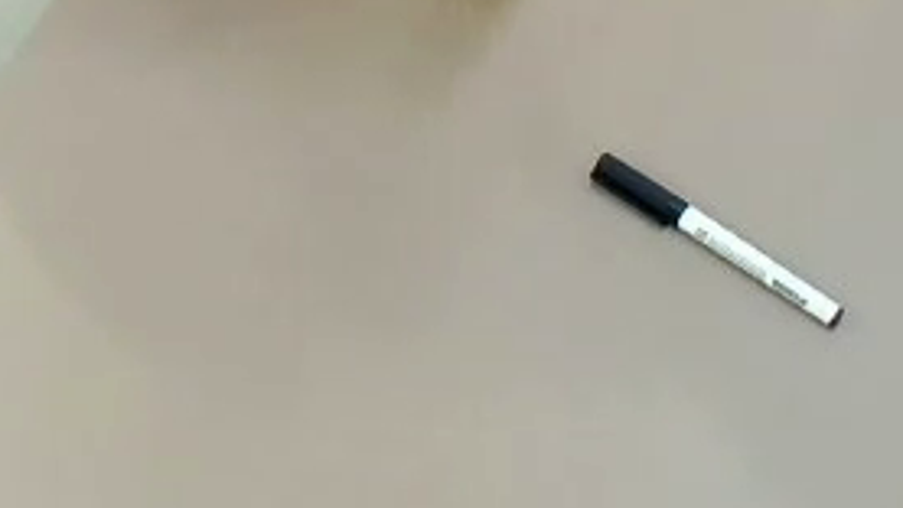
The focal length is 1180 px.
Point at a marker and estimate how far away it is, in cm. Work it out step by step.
Location: (630, 187)
Endpoints: (598, 166), (841, 318)
Size in the image = sqrt((841 - 598)**2 + (318 - 166)**2) = 287 px
Physical size ~ 13.5 cm
Distance from the camera = focal length * physical size / size in the image = 1180 * 13.5 / 287 = 55.5 cm
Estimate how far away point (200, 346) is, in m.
0.568
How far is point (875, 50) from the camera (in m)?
0.574
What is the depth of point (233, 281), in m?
0.579
